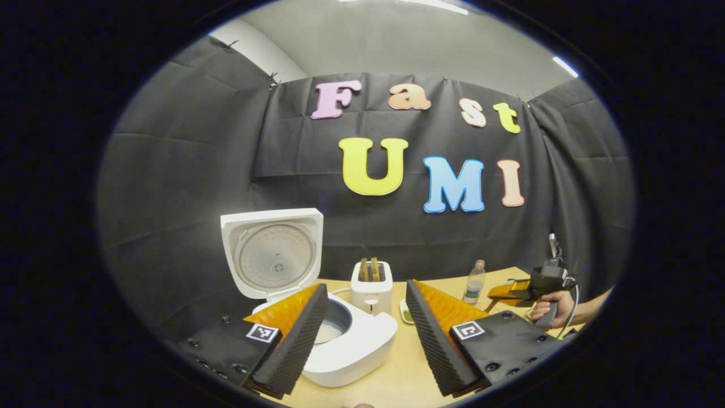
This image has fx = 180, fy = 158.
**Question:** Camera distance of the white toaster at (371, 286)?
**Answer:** 0.535 metres

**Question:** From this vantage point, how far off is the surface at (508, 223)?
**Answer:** 0.824 metres

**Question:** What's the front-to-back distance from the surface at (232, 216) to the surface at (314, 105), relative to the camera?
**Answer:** 0.616 metres

